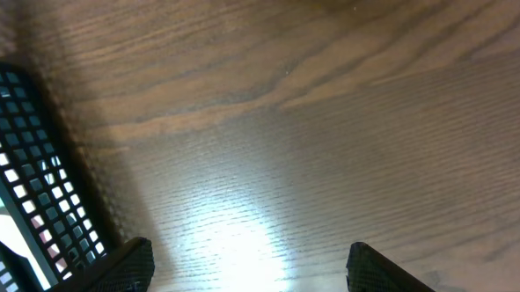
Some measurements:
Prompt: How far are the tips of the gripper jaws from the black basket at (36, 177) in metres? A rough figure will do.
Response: roughly 0.20 m

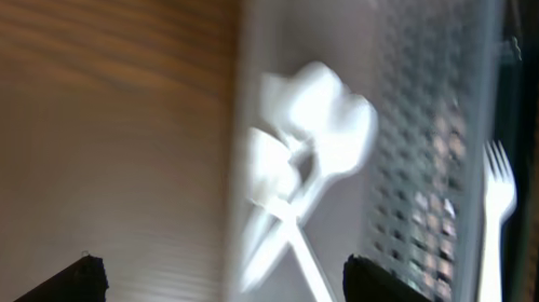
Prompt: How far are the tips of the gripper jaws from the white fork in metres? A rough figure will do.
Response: roughly 0.29 m

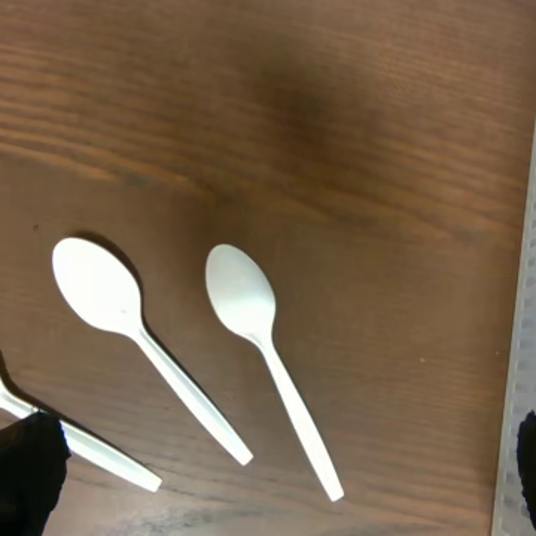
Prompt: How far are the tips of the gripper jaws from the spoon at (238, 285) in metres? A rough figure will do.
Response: roughly 0.21 m

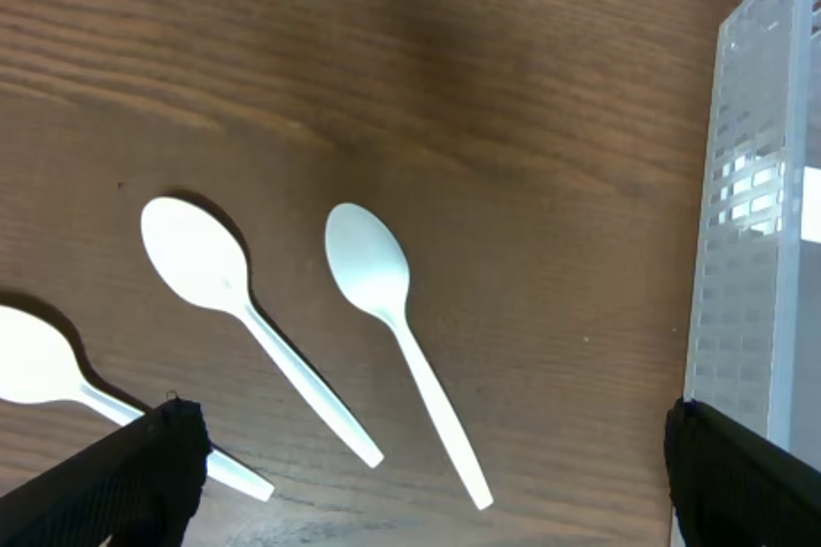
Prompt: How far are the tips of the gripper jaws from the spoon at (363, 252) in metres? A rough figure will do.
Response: roughly 0.21 m

